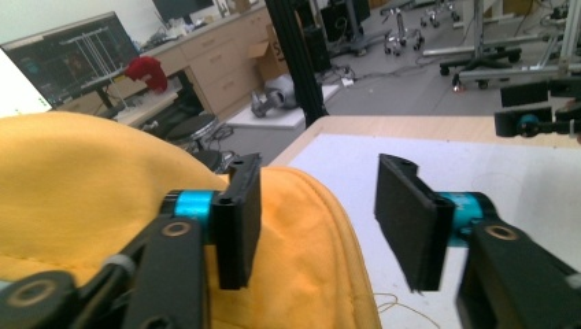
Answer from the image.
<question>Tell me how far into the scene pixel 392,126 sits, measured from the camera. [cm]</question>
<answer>roughly 59.2 centimeters</answer>
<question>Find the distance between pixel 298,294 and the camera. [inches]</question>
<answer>roughly 4.0 inches</answer>
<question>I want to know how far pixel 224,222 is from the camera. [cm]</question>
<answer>roughly 7.2 centimeters</answer>
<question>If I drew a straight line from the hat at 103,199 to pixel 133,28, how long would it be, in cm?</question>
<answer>roughly 331.9 centimeters</answer>
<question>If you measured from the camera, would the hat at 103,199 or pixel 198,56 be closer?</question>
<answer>the hat at 103,199</answer>
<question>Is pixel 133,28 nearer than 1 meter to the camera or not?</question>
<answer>nope</answer>
